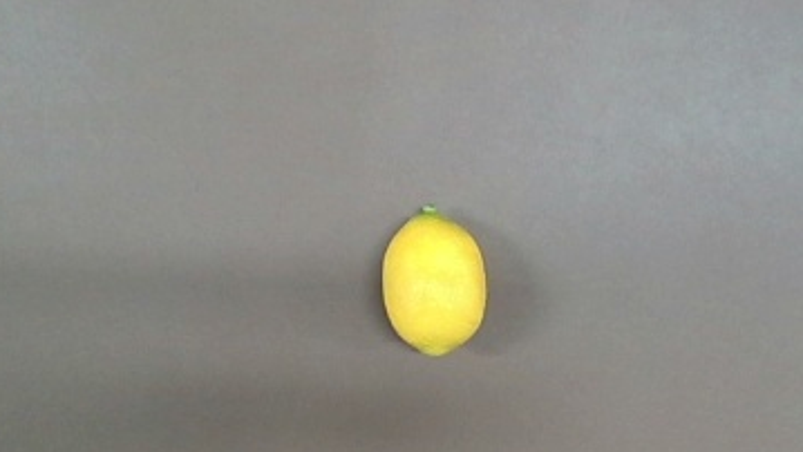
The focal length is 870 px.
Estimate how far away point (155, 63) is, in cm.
55.9
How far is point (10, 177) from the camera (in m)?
0.570
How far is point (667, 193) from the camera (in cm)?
56.1
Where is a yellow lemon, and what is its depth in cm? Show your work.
Location: (435, 283)
Endpoints: (389, 239), (477, 328)
Size in pixels = sqrt((477 - 389)**2 + (328 - 239)**2) = 125 px
True size ~ 7.8 cm
Distance from the camera = focal length * true size / size in pixels = 870 * 7.8 / 125 = 54.3 cm
